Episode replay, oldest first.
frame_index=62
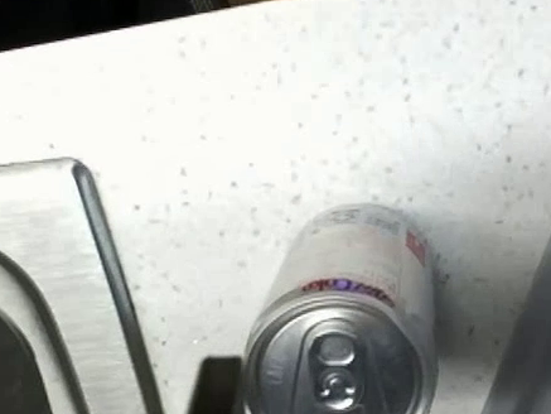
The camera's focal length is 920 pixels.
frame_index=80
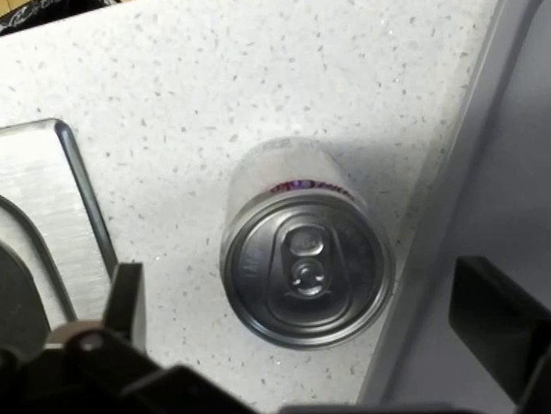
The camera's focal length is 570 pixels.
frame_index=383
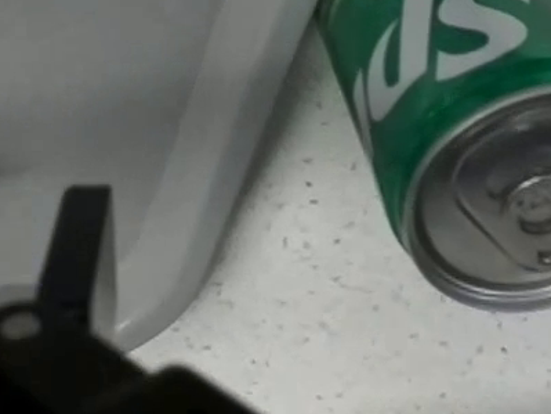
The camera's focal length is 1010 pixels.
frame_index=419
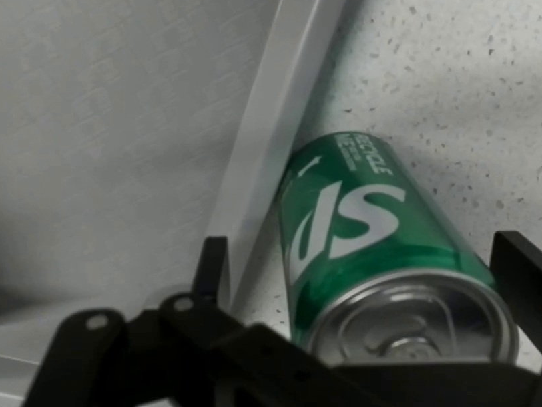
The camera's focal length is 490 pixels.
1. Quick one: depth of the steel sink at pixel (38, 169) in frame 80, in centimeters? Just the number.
27.3
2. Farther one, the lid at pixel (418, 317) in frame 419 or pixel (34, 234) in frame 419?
pixel (34, 234) in frame 419
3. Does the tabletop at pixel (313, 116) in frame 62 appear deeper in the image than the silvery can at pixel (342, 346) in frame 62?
yes
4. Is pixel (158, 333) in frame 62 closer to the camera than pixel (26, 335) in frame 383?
no
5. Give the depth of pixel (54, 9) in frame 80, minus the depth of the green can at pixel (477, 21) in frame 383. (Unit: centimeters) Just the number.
38.5
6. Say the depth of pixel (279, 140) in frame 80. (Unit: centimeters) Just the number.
27.4
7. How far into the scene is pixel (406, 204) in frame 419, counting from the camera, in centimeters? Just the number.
13.8
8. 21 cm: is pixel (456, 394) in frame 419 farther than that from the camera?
no
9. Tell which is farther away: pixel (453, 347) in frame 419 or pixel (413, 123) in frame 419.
pixel (413, 123) in frame 419
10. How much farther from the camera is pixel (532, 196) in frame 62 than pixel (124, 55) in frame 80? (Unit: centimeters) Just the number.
7.6
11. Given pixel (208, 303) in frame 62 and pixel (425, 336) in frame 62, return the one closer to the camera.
pixel (425, 336) in frame 62
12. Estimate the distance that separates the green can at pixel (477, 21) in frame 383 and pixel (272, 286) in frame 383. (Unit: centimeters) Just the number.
15.9
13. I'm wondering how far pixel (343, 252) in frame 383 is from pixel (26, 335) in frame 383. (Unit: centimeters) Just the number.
23.3
